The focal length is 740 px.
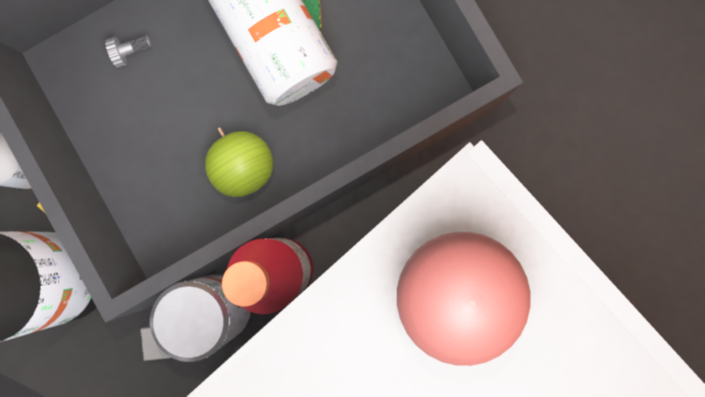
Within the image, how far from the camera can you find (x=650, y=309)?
2.373 ft

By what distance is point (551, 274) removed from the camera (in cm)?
40.4

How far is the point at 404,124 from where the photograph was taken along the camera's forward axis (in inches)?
28.90

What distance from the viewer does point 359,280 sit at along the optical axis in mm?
406

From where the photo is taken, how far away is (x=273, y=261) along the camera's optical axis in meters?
0.56

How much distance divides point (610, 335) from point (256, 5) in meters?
0.40

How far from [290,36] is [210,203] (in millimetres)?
195

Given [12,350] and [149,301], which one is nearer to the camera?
[149,301]

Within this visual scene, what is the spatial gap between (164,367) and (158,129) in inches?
9.27

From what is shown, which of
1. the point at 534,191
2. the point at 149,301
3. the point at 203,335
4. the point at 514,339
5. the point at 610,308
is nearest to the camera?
the point at 514,339

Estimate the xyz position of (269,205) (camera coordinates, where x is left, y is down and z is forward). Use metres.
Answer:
(0.082, 0.007, 0.733)

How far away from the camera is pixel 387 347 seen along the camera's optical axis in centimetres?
40.4

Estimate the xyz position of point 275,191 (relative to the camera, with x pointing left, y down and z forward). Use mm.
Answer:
(76, -7, 734)

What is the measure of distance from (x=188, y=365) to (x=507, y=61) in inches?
16.47

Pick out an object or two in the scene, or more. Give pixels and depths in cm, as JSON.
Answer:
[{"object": "ball", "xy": [463, 298], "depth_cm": 33.9}, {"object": "bolt", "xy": [125, 49], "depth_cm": 72.4}, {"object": "bottle", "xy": [267, 274], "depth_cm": 51.8}, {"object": "can", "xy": [196, 319], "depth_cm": 61.0}]

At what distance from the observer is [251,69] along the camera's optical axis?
0.66 metres

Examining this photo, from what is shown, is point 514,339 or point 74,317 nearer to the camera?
point 514,339

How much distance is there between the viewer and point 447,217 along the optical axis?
1.335 ft
